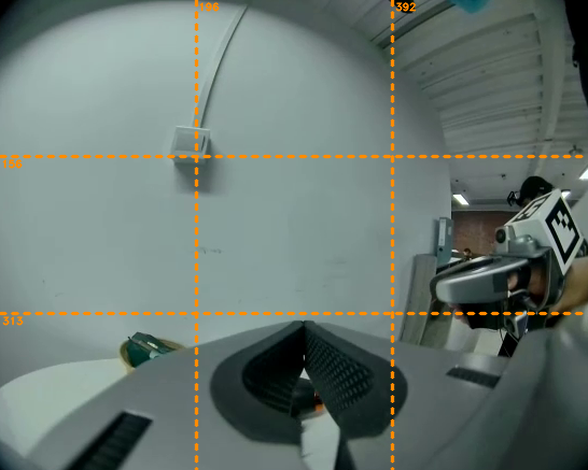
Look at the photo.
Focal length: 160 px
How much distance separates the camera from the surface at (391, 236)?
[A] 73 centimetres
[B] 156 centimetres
[A]
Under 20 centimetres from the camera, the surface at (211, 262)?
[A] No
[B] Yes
[A]
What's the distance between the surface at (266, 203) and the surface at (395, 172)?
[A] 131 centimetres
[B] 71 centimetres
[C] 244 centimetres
[B]
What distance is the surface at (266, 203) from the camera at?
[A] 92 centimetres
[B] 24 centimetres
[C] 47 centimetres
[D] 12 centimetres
[C]
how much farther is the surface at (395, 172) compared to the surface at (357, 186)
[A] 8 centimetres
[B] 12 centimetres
[B]
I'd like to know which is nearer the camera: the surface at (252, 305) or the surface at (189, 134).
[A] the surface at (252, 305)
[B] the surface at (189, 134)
[B]
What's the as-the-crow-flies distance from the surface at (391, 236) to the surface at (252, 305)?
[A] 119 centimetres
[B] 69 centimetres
[B]
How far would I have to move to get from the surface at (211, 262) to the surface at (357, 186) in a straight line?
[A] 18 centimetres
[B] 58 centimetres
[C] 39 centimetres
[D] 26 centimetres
[B]
